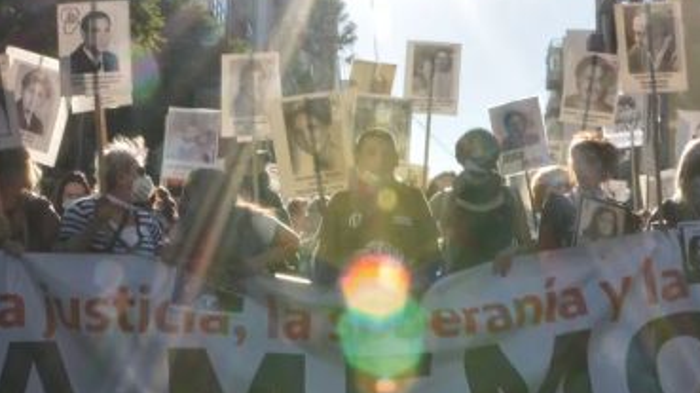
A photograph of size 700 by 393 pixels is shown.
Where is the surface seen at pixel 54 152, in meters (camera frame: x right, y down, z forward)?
(-1.80, -0.27, 9.98)

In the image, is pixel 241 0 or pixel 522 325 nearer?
pixel 522 325

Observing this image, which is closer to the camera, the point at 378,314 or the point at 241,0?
the point at 378,314

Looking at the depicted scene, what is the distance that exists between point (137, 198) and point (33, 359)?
235cm

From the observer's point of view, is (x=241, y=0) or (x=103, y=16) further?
(x=241, y=0)

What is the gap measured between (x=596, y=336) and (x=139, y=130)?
30652mm

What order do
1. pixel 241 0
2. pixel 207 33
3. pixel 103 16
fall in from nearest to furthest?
pixel 103 16
pixel 207 33
pixel 241 0

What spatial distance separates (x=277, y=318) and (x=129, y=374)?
2.07ft

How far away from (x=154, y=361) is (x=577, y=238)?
1.90 metres

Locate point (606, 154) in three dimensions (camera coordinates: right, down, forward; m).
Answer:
(1.20, -0.19, 7.63)

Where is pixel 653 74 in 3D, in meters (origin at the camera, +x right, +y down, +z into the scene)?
(1.76, -0.70, 9.46)

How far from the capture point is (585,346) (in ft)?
21.2

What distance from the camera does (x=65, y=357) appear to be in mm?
6558

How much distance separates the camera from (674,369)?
633 centimetres

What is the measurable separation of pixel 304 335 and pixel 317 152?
9.54 ft

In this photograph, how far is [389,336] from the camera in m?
6.64

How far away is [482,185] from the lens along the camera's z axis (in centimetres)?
723

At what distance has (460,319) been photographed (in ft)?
21.7

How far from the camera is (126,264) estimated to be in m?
6.63

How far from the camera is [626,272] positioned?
255 inches

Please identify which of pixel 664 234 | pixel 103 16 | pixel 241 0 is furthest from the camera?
pixel 241 0

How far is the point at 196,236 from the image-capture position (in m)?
6.69

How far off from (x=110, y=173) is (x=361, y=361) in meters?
1.50
